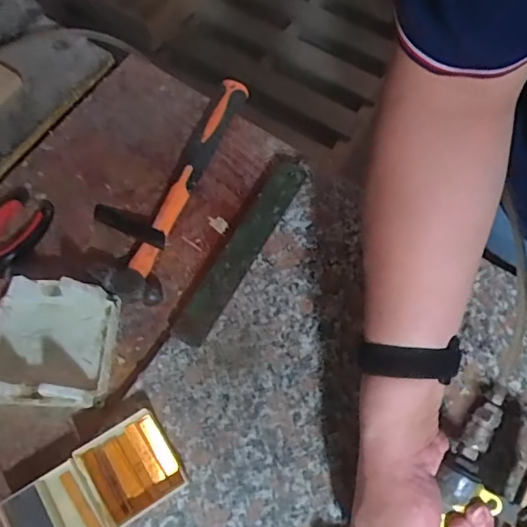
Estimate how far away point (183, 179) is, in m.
0.523
